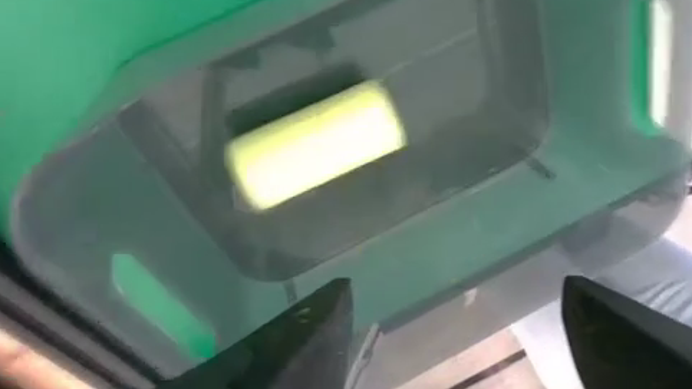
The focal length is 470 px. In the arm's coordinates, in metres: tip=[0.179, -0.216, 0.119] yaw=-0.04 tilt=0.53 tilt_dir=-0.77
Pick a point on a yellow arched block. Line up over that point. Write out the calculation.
Yellow arched block: at (287, 157)
Going straight down, the gripper lands at: (343, 128)
Offset right in the image ≈ -0.022 m
Offset up in the image ≈ -0.007 m
Image right, in the arm's axes = (cos(yaw), sin(yaw)) = (cos(-0.04), sin(-0.04)) = (0.999, -0.040)
Image up, in the arm's axes = (-sin(yaw), cos(yaw)) = (0.040, 0.999)
Move = offset right × image right + offset up × image up = -0.022 × (0.999, -0.040) + (-0.007) × (0.040, 0.999) = (-0.022, -0.006) m
New position = tip + move = (0.179, -0.216) + (-0.022, -0.006) = (0.157, -0.222) m
Distance to move = √((-0.022)² + (-0.006)²) = 0.023 m
Lined up already (within 0.02 m)? 0.023 ≥ 0.02, so no
